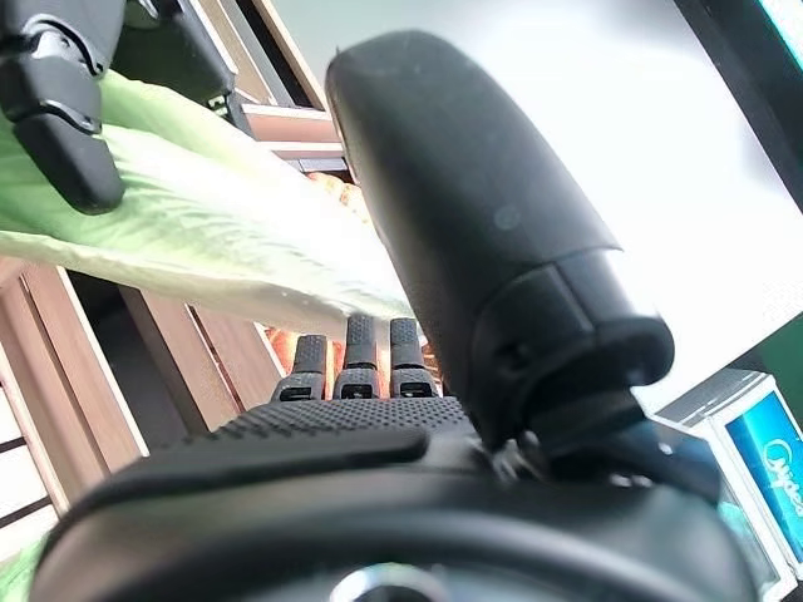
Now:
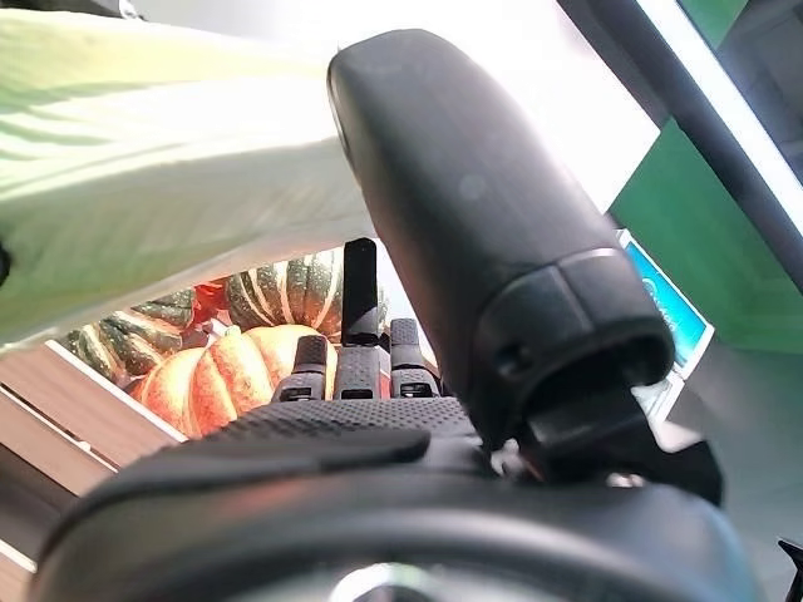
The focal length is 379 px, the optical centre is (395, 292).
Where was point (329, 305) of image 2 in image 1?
hidden
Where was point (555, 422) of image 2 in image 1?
on the gripper
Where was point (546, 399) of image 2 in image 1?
on the gripper
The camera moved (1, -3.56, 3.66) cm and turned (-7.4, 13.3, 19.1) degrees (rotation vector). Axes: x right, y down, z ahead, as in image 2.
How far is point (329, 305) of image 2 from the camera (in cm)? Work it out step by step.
Match in image 1: hidden, so can't triangulate
Depth by eye ~ 46.2 cm
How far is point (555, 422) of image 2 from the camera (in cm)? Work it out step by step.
Match in image 1: it moves with the camera, so can't triangulate
Depth by eye ~ 5.3 cm
